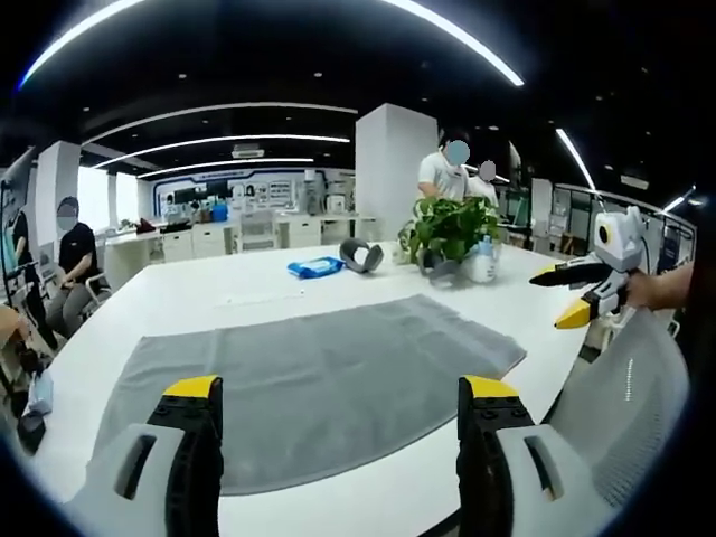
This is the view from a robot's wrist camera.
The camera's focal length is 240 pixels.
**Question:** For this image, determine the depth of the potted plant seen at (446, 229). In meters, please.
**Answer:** 0.734 m

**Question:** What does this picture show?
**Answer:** A wide-angle view of an office or lab shows a white table with a grey cloth, a leafy plant and a blue packet on it, gripper jaws in front, and people in the background.

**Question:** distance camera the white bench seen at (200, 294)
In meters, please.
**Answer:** 0.595 m

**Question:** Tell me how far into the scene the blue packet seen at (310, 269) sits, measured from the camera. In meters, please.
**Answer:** 0.755 m

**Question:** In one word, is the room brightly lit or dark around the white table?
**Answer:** Bright

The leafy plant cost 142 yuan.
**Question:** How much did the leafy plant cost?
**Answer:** The leafy plant cost 142 yuan.

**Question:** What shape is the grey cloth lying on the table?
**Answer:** Roughly rectangular

